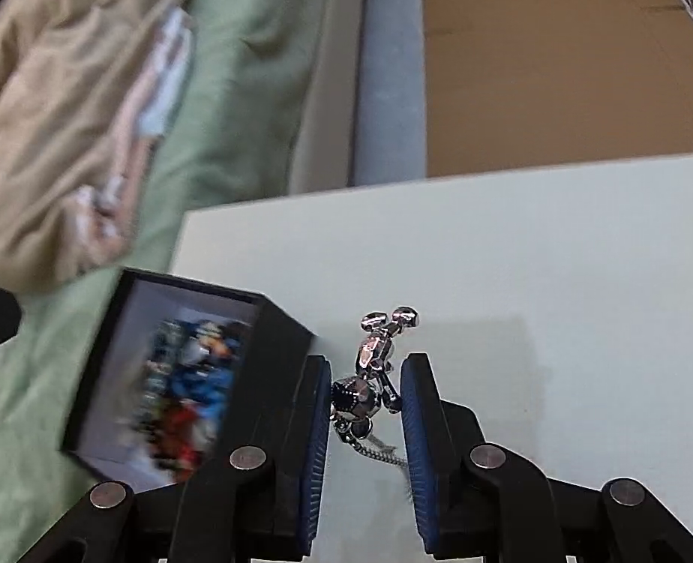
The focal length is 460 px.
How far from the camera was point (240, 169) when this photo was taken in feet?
1.397

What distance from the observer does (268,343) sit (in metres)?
0.208

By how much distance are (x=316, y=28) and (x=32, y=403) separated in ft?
2.096

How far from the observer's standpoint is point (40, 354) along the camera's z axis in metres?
0.338

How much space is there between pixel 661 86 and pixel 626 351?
80.6 cm

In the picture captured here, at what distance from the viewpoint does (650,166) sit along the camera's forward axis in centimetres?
21.2

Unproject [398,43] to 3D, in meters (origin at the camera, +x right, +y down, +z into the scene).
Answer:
(0.122, -0.564, 0.990)

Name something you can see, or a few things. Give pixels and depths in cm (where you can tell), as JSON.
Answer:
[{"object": "silver pendant necklace", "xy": [374, 374]}, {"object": "box", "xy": [273, 374], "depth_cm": 21.5}]

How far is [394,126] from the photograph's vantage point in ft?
2.908

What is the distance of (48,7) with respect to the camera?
0.438m

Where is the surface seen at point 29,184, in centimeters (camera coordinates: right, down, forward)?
(-29.7, -8.5, 35.1)

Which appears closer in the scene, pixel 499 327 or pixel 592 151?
pixel 499 327

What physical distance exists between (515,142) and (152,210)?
649mm

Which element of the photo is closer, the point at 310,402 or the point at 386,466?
the point at 310,402

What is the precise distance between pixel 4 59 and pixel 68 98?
0.257 metres

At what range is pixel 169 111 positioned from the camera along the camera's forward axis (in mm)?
406

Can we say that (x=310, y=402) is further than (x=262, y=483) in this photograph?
Yes

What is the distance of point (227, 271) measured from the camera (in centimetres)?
29.1
